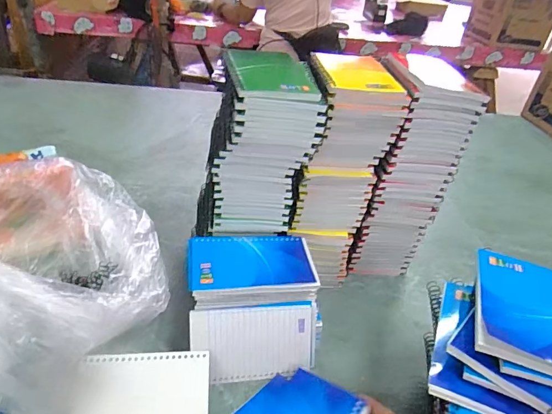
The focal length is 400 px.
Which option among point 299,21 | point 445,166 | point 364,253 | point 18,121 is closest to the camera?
point 445,166

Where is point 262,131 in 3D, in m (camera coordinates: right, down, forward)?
(-0.014, -0.076, 0.408)

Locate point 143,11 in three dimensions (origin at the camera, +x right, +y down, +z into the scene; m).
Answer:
(-0.635, -0.935, 1.939)

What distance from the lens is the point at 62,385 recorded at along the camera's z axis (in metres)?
0.393

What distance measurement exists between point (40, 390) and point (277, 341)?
239mm

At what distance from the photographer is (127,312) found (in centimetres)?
41.5

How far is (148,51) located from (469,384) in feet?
6.115

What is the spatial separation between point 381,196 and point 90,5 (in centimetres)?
202.7

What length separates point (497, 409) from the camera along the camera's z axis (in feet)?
0.993

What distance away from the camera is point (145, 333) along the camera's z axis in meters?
0.484

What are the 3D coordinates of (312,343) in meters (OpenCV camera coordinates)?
(0.041, 0.154, 0.455)

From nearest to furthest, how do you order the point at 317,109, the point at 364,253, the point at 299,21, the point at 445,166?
1. the point at 317,109
2. the point at 445,166
3. the point at 364,253
4. the point at 299,21

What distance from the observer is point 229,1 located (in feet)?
7.204

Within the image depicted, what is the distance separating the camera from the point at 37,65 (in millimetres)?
1976

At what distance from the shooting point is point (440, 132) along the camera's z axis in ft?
1.556

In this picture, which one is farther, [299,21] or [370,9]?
[370,9]

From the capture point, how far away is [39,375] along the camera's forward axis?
1.298 ft

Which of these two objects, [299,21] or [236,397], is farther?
[299,21]

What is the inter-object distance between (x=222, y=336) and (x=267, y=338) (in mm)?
48

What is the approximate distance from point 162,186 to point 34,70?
169.3cm

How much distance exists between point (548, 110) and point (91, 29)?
1912 mm

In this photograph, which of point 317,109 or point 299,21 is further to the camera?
point 299,21

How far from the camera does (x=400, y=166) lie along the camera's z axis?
0.493 m
